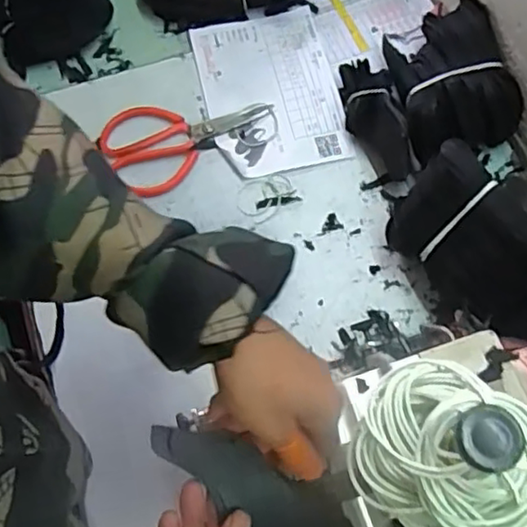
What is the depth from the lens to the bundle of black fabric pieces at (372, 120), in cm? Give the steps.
Edges: (357, 59), (398, 181)
Physical size across the line of sight ≈ 13.7 cm
Size in pixels = √((398 - 357)² + (181 - 59)²) = 129 px
Focal length ≈ 630 px
Depth = focal length × physical size / size in pixels = 630 × 13.7 / 129 = 66.9 cm
